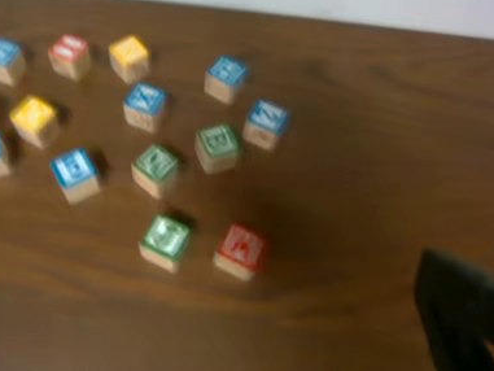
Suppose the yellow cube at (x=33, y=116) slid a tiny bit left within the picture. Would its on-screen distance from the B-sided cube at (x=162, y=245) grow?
yes
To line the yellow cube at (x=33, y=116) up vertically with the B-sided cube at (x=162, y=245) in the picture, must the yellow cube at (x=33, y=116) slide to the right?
yes
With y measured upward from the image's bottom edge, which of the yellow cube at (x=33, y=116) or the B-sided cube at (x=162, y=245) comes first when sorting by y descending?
the yellow cube
